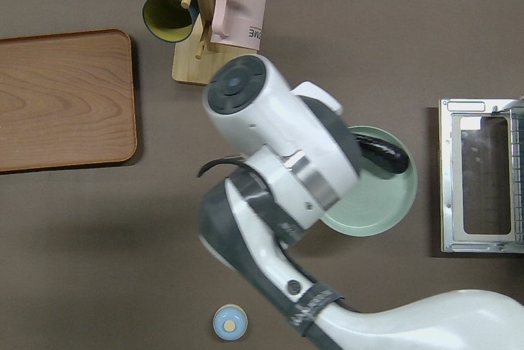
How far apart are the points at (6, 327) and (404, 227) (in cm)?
77.1
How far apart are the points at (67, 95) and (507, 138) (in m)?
0.841
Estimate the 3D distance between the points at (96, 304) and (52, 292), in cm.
8.5
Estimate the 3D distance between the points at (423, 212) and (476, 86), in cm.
27.5
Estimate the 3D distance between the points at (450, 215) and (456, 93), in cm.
24.9
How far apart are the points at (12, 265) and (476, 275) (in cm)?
88.2
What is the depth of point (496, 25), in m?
0.883
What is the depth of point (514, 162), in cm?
81.0
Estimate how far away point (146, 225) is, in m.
0.847
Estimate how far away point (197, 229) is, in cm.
42.4
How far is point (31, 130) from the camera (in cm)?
85.1
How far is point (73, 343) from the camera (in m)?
0.818
